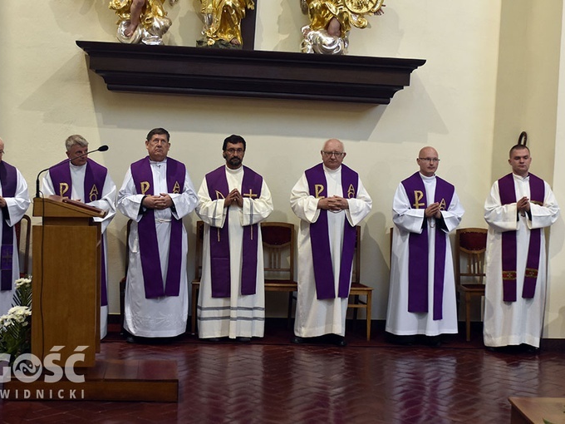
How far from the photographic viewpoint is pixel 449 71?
8.23 metres

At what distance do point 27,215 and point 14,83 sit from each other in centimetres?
134

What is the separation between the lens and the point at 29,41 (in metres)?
7.72

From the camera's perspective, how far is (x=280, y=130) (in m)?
8.02

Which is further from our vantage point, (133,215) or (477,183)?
(477,183)

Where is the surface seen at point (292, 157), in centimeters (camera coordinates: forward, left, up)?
(804, -11, 57)

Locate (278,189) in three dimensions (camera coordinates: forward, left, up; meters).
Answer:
(8.05, 0.04, 0.24)

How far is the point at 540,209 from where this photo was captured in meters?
7.10

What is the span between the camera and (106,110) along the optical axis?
25.6ft

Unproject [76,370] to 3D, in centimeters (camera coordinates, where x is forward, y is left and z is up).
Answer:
(498, 133, -103)

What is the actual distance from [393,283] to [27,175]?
382cm

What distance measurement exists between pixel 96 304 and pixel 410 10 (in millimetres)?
4900

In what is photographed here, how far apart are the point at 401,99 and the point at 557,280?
2.44 metres

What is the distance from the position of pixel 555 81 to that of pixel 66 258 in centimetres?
488

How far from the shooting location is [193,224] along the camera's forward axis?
7941 millimetres

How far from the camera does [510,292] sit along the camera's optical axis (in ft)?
23.7

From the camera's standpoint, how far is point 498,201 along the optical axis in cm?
736

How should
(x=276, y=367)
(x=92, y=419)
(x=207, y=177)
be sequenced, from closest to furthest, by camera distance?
(x=92, y=419), (x=276, y=367), (x=207, y=177)

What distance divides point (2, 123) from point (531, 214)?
5218 millimetres

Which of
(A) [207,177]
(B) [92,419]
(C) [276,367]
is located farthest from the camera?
(A) [207,177]

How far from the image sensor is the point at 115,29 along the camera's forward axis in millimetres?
7821

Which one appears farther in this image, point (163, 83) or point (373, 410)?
point (163, 83)

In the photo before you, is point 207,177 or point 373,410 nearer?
point 373,410
